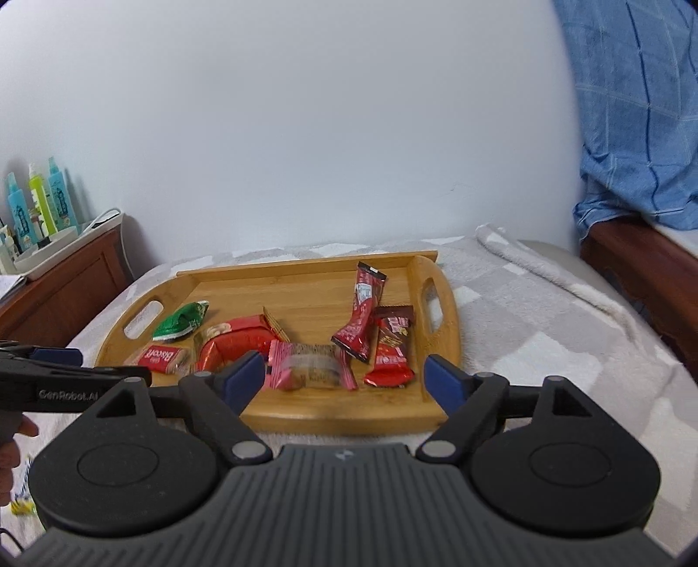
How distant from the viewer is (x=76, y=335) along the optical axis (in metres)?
0.42

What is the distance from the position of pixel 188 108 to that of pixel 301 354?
1.776 feet

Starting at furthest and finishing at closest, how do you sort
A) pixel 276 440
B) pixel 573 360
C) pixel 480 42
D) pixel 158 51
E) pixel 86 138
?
1. pixel 86 138
2. pixel 158 51
3. pixel 480 42
4. pixel 573 360
5. pixel 276 440

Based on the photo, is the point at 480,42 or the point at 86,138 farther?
the point at 86,138

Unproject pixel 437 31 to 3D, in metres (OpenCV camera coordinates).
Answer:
(0.152, -0.410, 0.412)

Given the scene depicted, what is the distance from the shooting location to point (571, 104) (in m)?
0.43

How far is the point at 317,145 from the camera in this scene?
53.6 cm

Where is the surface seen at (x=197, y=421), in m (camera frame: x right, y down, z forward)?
(-0.036, 0.036, 0.068)

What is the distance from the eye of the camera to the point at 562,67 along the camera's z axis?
397 millimetres

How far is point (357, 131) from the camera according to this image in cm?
51.8

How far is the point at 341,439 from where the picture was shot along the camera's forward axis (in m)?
0.21

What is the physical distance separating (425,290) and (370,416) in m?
0.17

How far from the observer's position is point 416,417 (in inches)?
7.56

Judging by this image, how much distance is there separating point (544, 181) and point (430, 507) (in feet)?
2.07

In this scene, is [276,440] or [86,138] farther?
[86,138]

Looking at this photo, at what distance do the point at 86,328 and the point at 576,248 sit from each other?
0.97 m

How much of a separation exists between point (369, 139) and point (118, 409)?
54.0cm

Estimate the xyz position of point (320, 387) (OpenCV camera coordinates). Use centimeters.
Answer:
(-1.9, 8.4, 23.8)

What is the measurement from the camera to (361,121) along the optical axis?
50.9 cm

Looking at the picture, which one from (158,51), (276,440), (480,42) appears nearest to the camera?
(276,440)

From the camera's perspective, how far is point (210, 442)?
2.40 inches

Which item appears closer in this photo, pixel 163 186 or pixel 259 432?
pixel 259 432

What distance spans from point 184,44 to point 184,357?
1.869 ft
